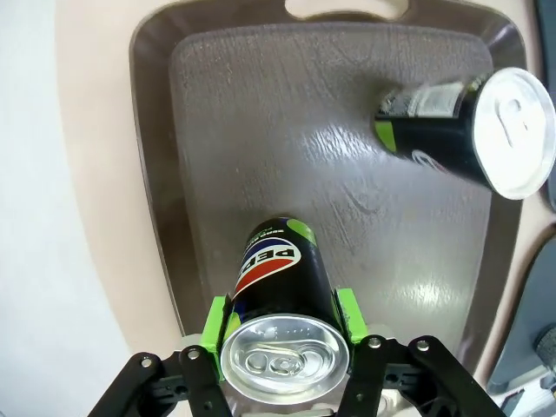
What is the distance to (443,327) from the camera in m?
0.270

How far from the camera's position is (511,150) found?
0.096 metres

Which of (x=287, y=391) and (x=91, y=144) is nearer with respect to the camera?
(x=287, y=391)

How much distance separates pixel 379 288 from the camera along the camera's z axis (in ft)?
0.825

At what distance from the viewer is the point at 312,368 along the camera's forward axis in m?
0.124

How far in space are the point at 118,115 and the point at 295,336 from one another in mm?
191

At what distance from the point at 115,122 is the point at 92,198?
65 millimetres

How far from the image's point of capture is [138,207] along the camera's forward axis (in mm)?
225

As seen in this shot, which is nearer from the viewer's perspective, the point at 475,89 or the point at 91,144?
the point at 475,89

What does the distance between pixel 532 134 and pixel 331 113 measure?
134mm

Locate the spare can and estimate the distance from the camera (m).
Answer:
(473, 130), 0.094 m

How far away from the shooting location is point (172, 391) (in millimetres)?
109

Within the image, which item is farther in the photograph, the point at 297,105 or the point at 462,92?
the point at 297,105

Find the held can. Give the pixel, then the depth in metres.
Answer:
[278, 270], 0.159 metres

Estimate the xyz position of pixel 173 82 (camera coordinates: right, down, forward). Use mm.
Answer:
(-72, -90, 196)

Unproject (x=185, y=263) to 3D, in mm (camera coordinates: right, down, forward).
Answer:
(-70, 39, 230)

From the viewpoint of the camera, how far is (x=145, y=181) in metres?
0.193

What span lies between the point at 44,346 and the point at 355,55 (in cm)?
44.8

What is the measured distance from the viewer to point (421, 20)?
0.177 m
